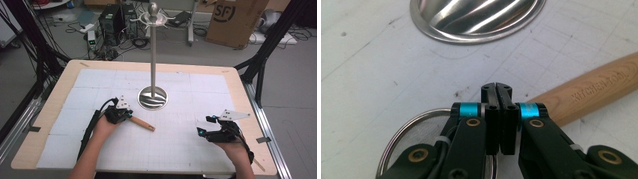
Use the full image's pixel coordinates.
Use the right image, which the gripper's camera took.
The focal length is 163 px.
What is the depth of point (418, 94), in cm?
13.1
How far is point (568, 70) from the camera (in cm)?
12.4
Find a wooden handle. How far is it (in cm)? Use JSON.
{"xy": [590, 92], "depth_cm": 9.9}
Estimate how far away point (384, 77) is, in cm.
14.2
